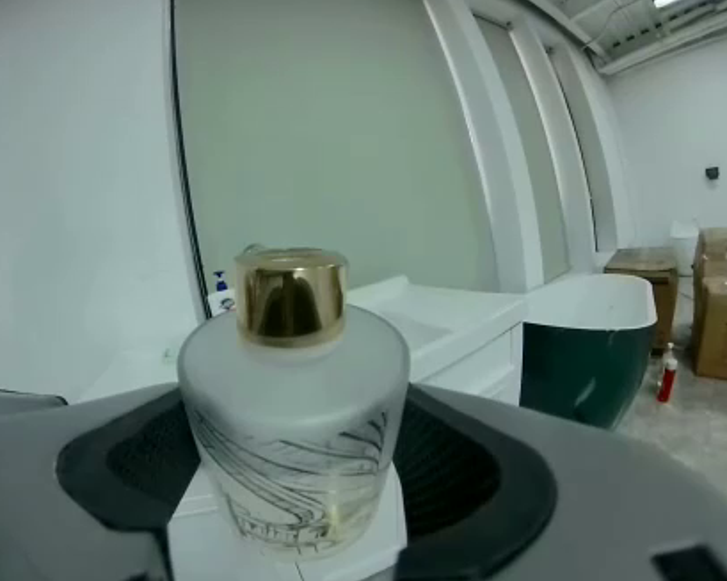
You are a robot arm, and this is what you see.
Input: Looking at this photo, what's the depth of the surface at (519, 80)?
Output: It's 65.6 in away.
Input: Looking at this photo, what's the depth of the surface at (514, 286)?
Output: It's 59.4 in away.
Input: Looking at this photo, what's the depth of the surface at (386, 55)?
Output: It's 44.1 in away.
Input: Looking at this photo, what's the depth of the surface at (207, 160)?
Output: It's 30.8 in away.
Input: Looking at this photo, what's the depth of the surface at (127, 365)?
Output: It's 22.4 in away.
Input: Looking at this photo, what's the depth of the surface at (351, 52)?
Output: It's 40.3 in away.
